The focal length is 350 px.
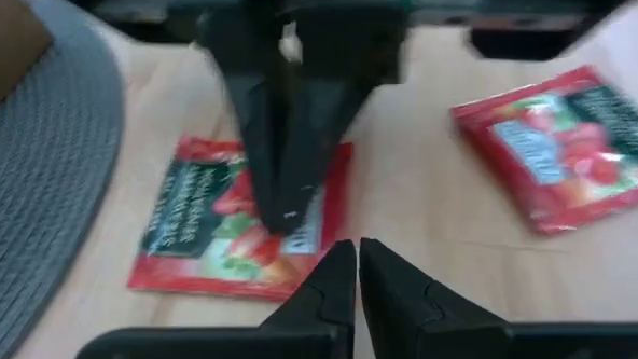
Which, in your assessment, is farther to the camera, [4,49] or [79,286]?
[4,49]

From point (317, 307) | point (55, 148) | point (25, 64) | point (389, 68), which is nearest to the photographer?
point (317, 307)

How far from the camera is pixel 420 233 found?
12.4cm

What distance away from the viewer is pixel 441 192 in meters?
0.13

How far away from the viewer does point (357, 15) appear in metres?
0.10

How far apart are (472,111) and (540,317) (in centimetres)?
8.6

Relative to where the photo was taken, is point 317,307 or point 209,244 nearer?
point 317,307

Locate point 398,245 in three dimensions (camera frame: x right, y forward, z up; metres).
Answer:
(0.028, 0.122, -0.023)

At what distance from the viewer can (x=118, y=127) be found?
0.16 m

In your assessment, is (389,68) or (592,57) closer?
(389,68)

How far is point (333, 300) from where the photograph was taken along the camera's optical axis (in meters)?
0.07

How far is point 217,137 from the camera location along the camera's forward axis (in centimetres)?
15.8

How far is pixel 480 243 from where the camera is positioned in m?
0.12

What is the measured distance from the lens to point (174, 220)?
134 millimetres

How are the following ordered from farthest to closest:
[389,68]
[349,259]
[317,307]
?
1. [389,68]
2. [349,259]
3. [317,307]

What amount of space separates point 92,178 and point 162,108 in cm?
4.7

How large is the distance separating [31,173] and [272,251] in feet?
0.38

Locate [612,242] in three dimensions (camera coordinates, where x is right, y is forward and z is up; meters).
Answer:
(0.101, 0.118, -0.022)

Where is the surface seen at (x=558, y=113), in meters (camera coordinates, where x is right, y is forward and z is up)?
(0.102, 0.148, 0.028)

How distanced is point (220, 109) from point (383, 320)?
0.13 m

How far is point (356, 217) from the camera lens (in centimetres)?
13.0

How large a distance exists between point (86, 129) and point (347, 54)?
5.23 inches

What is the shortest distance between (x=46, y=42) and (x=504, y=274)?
257 millimetres
